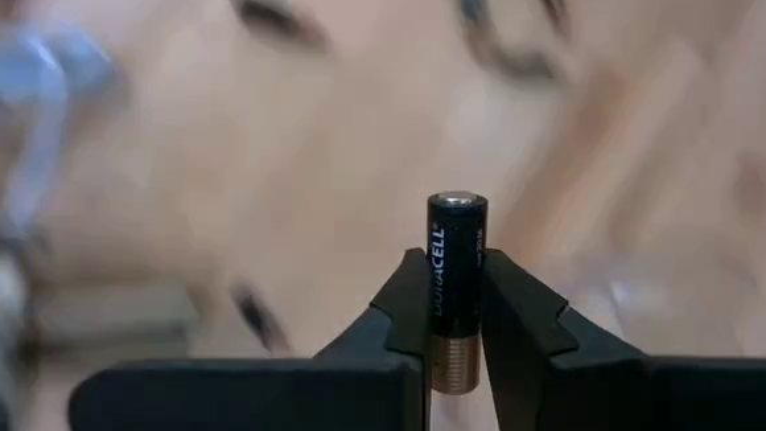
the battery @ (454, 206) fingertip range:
26 mm
